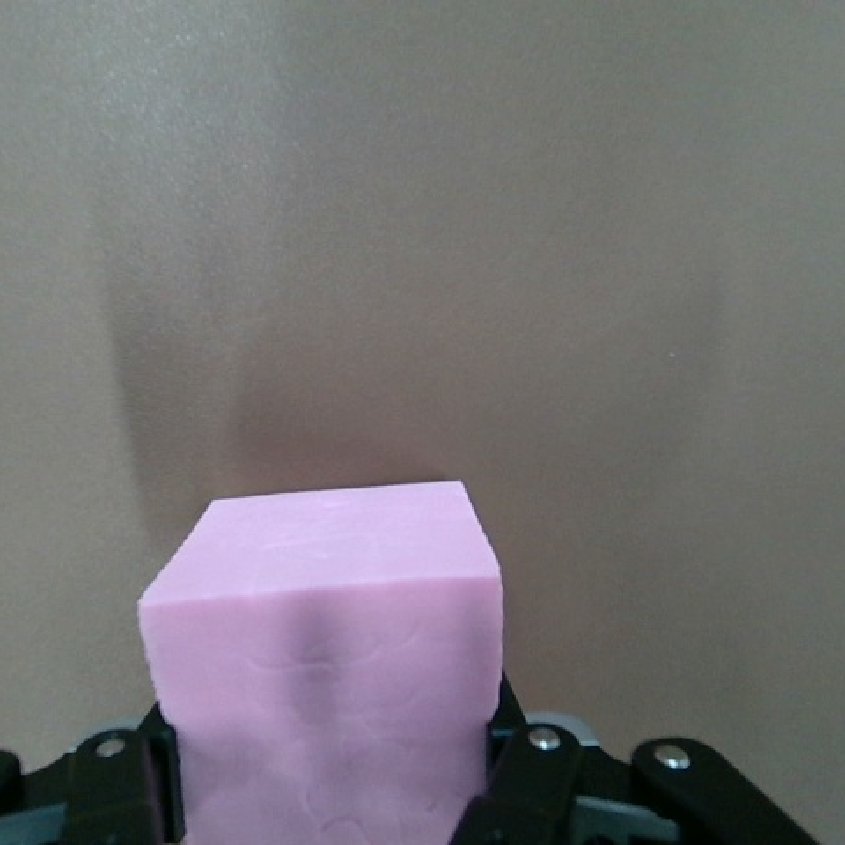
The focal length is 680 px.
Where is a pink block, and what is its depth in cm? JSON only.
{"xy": [321, 625], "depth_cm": 11.2}
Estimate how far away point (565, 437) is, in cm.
17.2
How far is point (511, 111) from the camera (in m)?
0.155
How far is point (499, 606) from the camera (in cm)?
11.4
